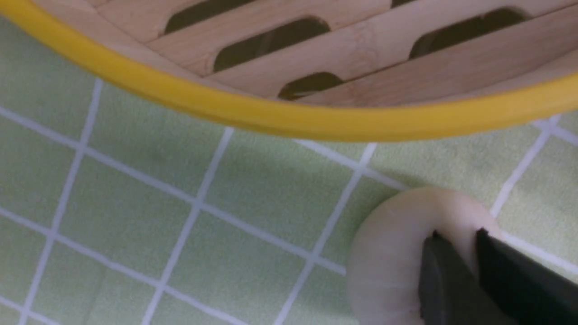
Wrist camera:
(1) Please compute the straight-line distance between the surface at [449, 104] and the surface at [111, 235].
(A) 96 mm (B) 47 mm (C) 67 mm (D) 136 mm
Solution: (D) 136 mm
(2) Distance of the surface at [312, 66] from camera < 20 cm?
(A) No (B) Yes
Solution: (B) Yes
